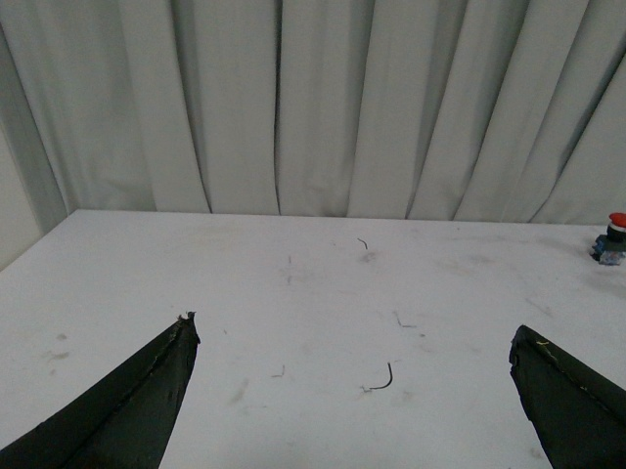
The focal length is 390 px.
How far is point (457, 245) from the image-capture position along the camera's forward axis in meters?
0.64

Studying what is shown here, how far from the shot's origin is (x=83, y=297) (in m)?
0.50

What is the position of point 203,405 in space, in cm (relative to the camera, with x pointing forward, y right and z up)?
(36.8, -10.4, -15.7)

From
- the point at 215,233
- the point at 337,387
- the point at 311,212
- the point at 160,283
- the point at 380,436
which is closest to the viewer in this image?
the point at 380,436

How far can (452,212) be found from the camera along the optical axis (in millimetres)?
699

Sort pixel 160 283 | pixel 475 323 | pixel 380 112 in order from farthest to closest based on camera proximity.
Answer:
1. pixel 380 112
2. pixel 160 283
3. pixel 475 323

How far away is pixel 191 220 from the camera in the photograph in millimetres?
677

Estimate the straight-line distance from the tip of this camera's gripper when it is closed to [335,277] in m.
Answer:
0.45

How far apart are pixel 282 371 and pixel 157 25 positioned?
1.532 feet

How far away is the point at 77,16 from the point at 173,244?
0.33 m

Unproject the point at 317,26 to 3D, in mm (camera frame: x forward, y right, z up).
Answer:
(514, 5, 282)

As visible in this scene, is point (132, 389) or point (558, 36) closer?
point (132, 389)

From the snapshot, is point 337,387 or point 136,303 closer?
point 337,387

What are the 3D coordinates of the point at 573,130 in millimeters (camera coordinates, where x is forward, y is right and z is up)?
(595, 400, 168)

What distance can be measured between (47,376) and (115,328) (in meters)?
0.08

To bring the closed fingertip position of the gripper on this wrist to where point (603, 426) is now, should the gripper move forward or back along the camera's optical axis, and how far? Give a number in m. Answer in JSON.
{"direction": "back", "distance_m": 0.030}

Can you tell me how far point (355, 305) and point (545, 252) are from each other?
1.154 ft

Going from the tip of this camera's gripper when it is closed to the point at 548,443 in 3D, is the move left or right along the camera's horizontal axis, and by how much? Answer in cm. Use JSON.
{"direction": "right", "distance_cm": 4.3}

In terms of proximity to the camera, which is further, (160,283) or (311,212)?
(311,212)

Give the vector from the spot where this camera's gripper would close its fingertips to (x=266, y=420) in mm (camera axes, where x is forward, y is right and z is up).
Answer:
(255, -52, -145)

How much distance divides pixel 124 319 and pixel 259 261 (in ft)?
0.64

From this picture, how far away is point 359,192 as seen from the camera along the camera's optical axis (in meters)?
0.66

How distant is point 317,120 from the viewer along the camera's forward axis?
590 mm

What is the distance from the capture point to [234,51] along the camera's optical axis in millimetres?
530

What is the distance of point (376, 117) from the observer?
576 millimetres

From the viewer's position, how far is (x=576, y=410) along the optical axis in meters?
0.08

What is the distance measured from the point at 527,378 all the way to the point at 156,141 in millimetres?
618
